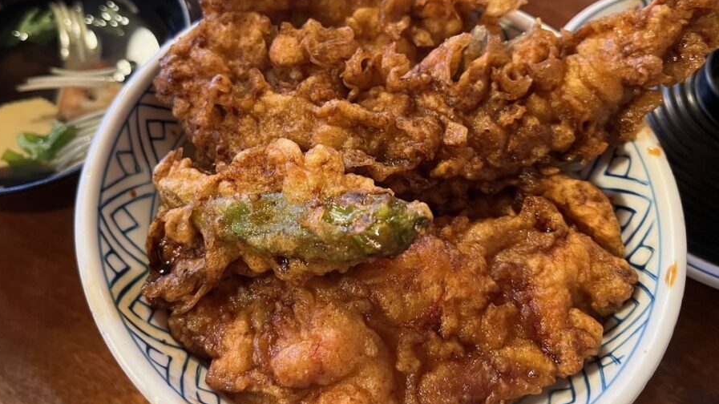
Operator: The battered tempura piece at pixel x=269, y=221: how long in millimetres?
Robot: Roughly 75 mm at its longest.
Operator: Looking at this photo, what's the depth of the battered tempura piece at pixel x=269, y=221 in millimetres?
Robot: Roughly 238 mm.
